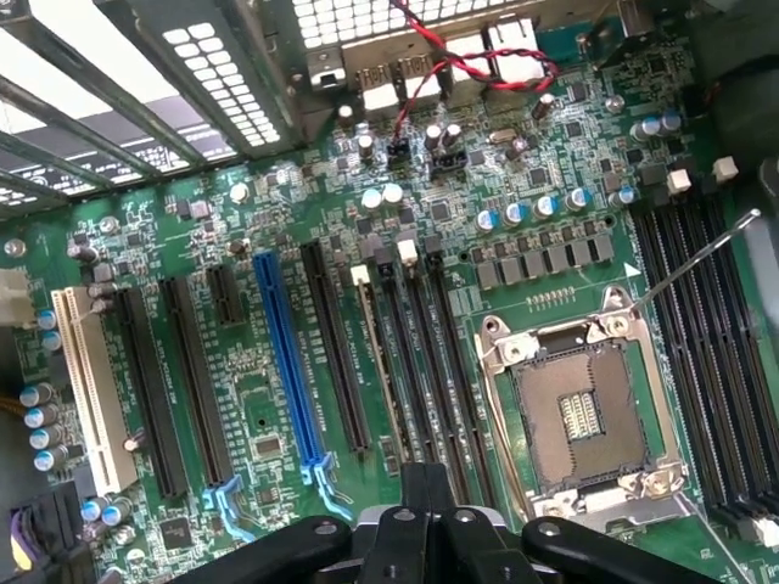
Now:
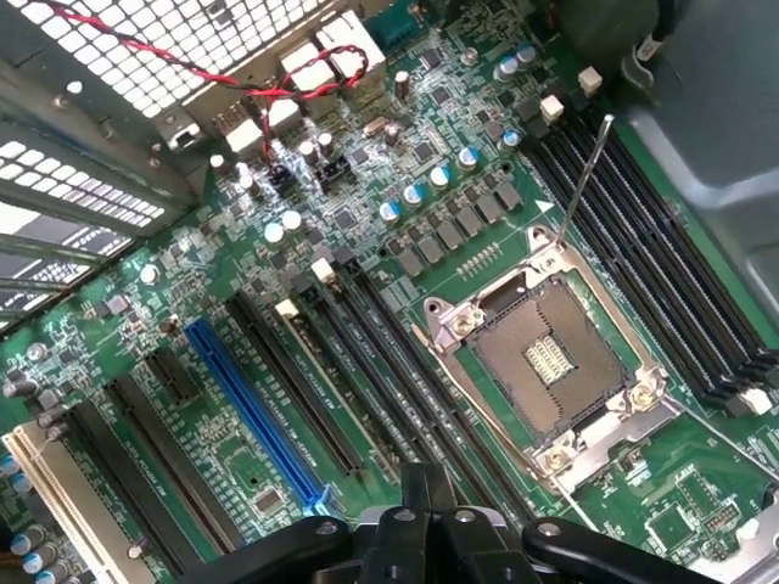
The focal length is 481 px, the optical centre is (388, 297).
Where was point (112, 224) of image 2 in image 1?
[232, 133]
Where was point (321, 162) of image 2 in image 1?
[439, 150]
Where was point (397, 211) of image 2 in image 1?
[494, 222]
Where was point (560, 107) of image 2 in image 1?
[687, 184]
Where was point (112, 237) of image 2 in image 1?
[219, 145]
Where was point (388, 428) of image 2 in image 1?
[406, 423]
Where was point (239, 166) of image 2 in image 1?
[361, 124]
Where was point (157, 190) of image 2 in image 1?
[286, 118]
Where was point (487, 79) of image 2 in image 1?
[623, 132]
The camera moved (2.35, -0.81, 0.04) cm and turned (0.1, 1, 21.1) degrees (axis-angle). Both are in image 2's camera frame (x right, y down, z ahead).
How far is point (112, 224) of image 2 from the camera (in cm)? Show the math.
Same point in image 1: (232, 133)
Lens distortion: small
With the camera's turn undone = (232, 133) rotated by (-0.1, -1, -21.1) degrees = (174, 202)
Disparity in x = 174 - 112 = 62 px
Pixels from centre = 174 - 388 = -214 px
Depth = (focal length * move right - pixels from centre * move ahead) / disparity = (481 * 2.35 - (-214) * 0.04) / 62 = (1130.35 - (-8.56)) / 62 = 1138.91 / 62 = 18.4 cm
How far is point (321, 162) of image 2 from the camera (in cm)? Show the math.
Same point in image 1: (439, 150)
Lens distortion: small
With the camera's turn undone = (439, 150) rotated by (-0.1, -1, -21.1) degrees = (375, 144)
Disparity in x = 375 - 321 = 54 px
Pixels from centre = 375 - 388 = -13 px
Depth = (focal length * move right - pixels from centre * move ahead) / disparity = (481 * 2.35 - (-13) * 0.04) / 54 = (1130.35 - (-0.52)) / 54 = 1130.87 / 54 = 20.9 cm
